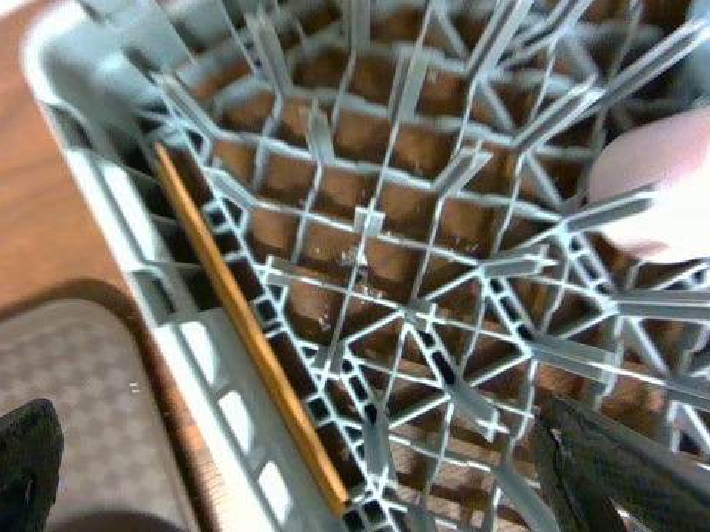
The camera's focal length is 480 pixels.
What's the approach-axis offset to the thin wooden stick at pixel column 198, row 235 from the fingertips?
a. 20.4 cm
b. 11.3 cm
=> a
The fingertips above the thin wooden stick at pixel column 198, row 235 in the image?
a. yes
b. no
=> b
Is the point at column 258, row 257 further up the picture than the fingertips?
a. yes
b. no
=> a
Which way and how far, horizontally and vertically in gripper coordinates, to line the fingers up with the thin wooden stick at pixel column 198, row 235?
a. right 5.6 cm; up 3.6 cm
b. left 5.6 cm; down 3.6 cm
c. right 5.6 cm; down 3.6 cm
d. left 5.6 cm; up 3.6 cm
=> b
